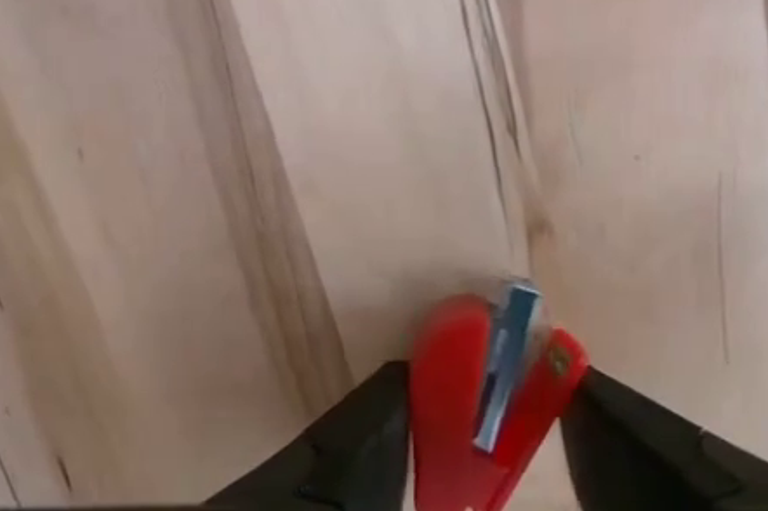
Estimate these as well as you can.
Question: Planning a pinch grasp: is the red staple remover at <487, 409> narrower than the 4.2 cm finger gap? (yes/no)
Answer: Yes

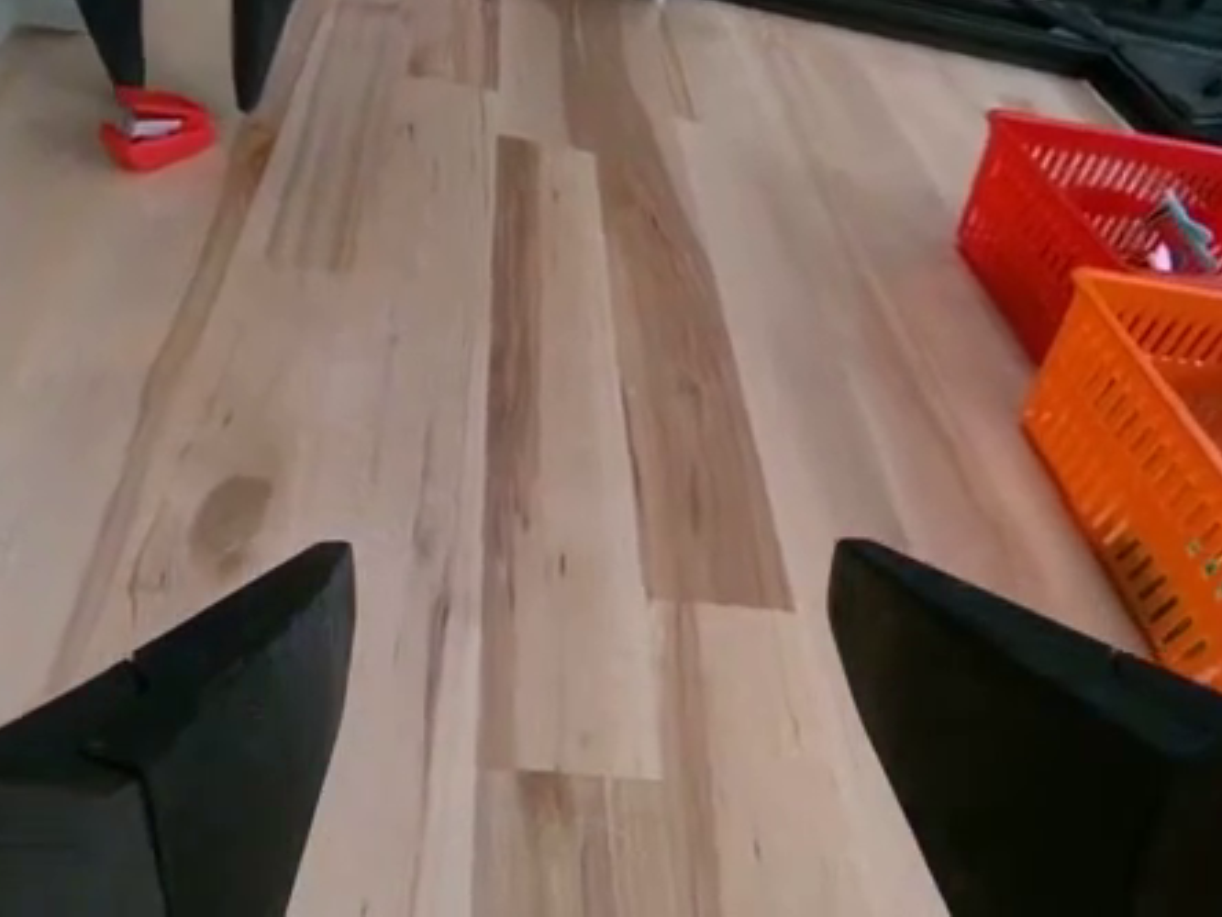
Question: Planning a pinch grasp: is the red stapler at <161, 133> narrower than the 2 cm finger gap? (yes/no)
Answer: No

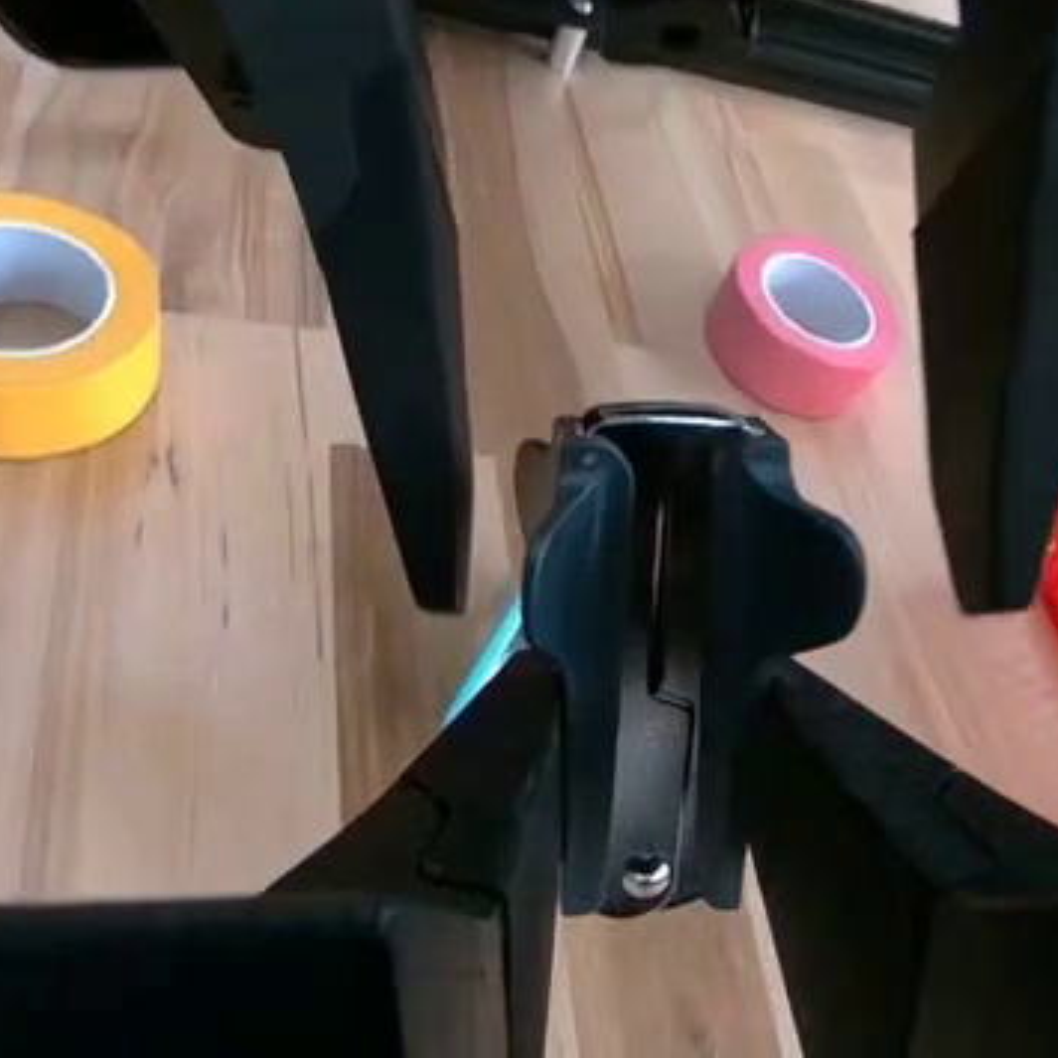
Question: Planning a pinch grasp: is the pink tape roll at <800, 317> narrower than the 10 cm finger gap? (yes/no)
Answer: Yes

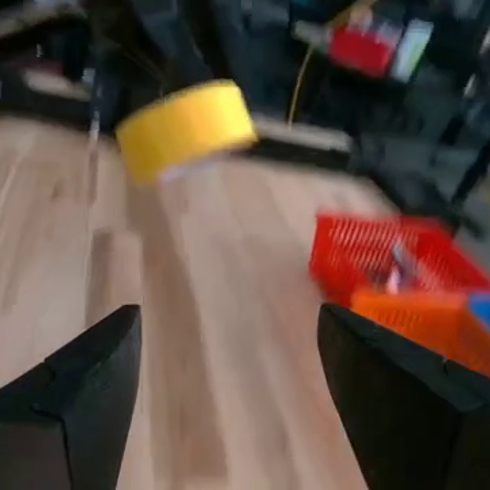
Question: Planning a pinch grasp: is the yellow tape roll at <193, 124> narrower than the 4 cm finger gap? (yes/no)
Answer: Yes

